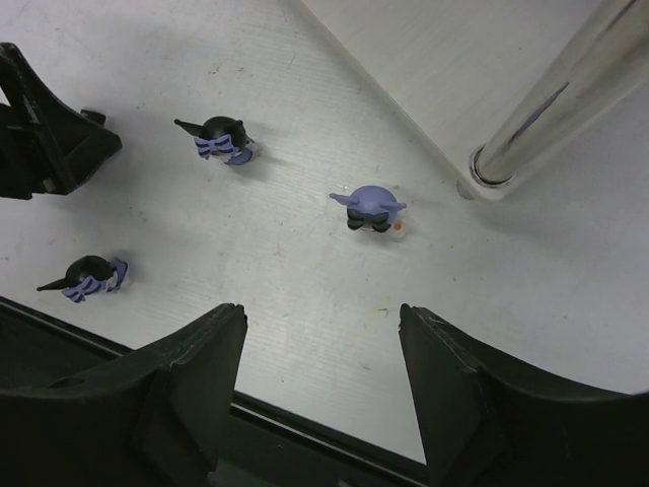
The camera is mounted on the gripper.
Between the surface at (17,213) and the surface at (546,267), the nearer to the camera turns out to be the surface at (546,267).
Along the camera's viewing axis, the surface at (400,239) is 0.329 m out.
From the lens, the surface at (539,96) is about 0.152 m away.
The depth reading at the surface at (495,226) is 0.318 m.
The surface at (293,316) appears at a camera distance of 0.340 m.
